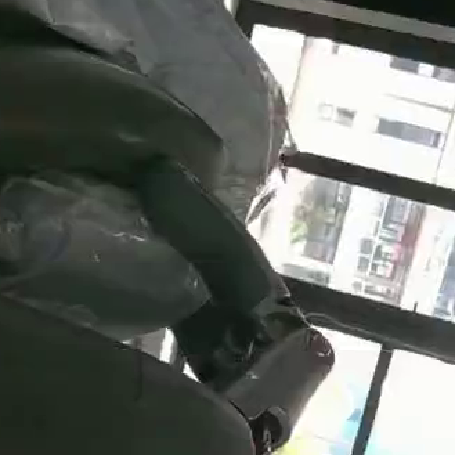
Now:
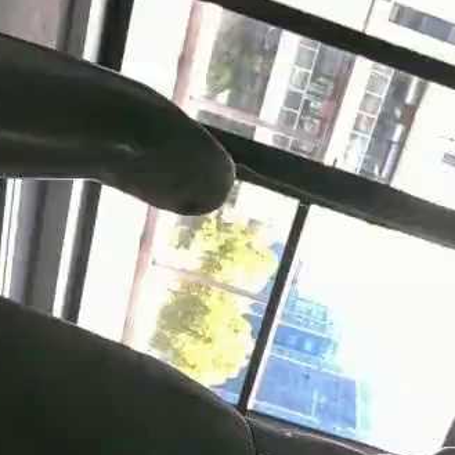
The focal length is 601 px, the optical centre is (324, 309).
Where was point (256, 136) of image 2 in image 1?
[332, 282]
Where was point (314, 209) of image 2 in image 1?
[397, 354]
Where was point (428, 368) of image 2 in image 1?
out of view
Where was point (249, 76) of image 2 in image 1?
[323, 227]
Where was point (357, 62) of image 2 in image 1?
[426, 210]
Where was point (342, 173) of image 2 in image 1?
[420, 316]
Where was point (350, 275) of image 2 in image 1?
[431, 416]
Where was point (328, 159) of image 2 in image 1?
[406, 303]
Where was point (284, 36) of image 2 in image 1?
[355, 190]
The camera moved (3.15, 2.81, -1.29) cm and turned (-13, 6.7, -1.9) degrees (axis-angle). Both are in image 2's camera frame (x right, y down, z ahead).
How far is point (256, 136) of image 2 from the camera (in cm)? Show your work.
Same point in image 1: (332, 282)
Lens distortion: small
Without the rotation = (332, 282) rotated by (13, -6.7, 1.9) degrees = (263, 140)
Shift in x = 263 − 256 = 7 px, too small to triangulate
Depth ≈ 273.9 cm
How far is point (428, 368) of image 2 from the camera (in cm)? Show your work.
Same point in image 1: out of view, so can't triangulate
Depth ≈ 307.1 cm
